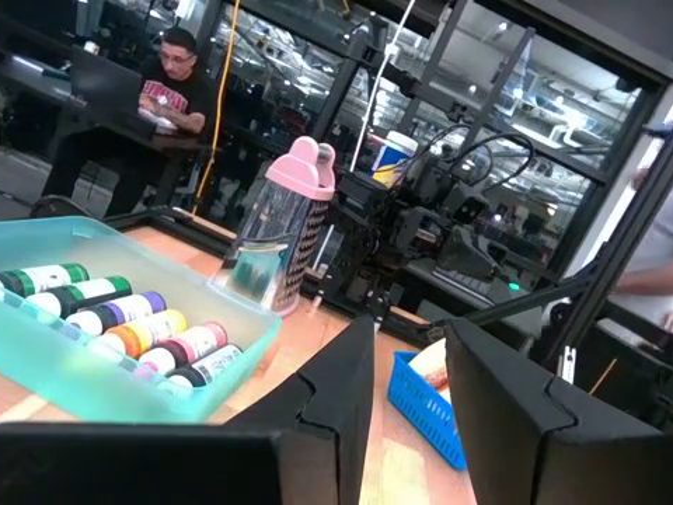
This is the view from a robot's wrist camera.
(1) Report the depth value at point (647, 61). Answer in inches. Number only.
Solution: 121.0
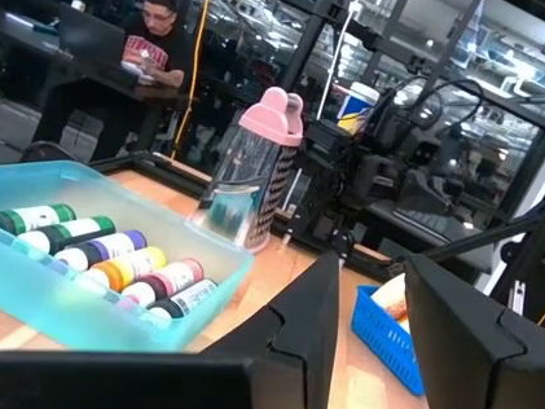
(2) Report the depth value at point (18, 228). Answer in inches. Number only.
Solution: 16.7
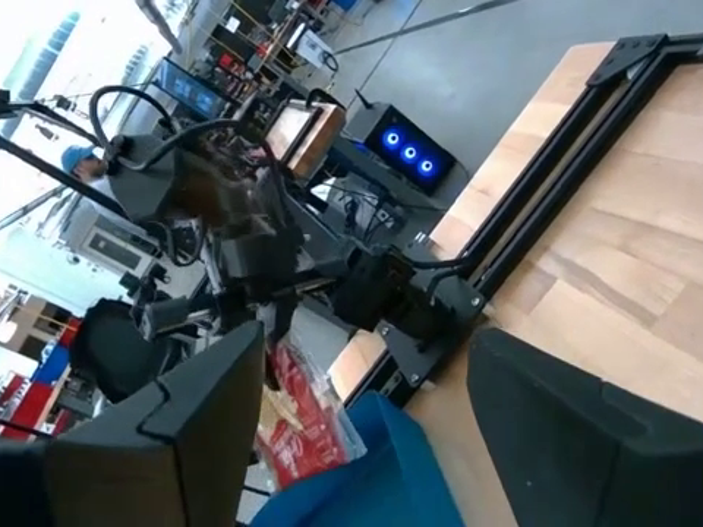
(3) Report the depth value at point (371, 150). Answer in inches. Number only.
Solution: 94.5
